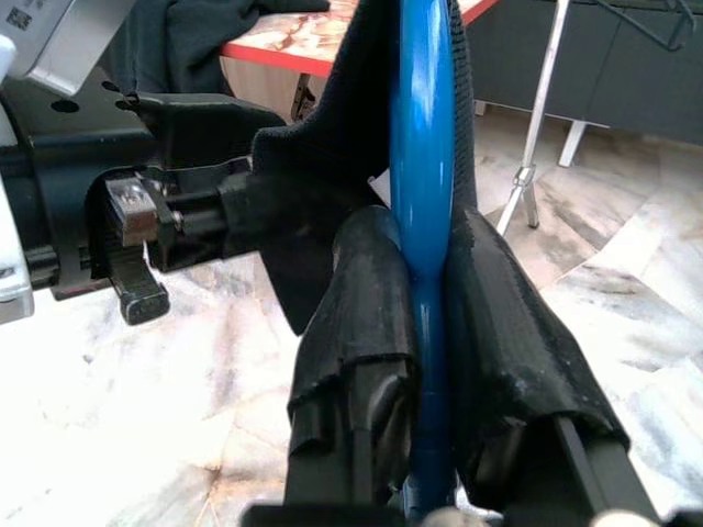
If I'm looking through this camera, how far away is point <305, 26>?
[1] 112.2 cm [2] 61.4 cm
[2] 61.4 cm
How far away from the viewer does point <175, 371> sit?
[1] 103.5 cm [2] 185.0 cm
[1] 103.5 cm
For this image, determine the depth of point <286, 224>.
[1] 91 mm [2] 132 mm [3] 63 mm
[2] 132 mm
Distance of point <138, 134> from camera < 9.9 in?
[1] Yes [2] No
[1] Yes
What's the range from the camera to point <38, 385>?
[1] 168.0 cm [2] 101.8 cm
[2] 101.8 cm
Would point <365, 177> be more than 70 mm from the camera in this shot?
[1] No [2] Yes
[2] Yes
